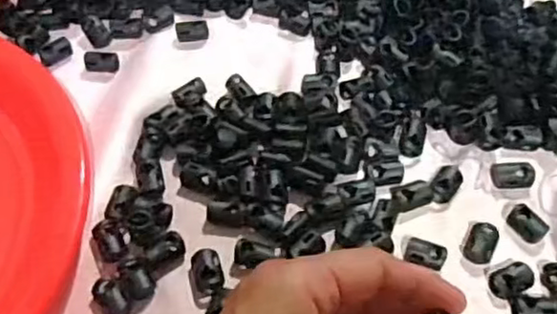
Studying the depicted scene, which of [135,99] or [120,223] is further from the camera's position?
[135,99]

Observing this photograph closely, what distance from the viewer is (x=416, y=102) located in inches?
14.75

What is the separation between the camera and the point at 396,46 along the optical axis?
385 mm

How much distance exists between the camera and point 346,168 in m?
0.354

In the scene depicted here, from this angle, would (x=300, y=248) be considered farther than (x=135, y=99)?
No

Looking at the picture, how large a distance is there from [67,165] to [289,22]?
170mm

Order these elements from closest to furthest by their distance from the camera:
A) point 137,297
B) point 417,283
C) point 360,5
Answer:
point 417,283
point 137,297
point 360,5

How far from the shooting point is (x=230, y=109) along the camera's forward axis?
1.223 ft

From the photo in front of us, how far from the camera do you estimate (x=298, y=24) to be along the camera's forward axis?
0.416 m

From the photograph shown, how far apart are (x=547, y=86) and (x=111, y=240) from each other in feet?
0.827

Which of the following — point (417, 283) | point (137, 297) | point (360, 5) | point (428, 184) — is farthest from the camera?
point (360, 5)

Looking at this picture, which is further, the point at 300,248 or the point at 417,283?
the point at 300,248

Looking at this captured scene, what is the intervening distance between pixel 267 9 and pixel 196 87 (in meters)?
0.078

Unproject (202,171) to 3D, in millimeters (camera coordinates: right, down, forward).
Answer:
(-41, 8, 347)

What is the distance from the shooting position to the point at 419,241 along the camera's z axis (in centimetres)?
33.0

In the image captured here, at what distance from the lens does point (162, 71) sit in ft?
1.283

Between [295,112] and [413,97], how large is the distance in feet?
0.225

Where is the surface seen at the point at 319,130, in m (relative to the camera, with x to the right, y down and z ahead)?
(0.023, -0.015, 0.363)

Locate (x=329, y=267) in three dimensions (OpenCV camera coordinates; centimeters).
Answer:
(2.0, 4.3, 25.5)

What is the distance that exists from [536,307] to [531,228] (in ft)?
0.152

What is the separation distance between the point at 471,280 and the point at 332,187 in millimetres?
85

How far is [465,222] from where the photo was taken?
347 millimetres

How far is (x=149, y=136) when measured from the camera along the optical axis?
14.08 inches
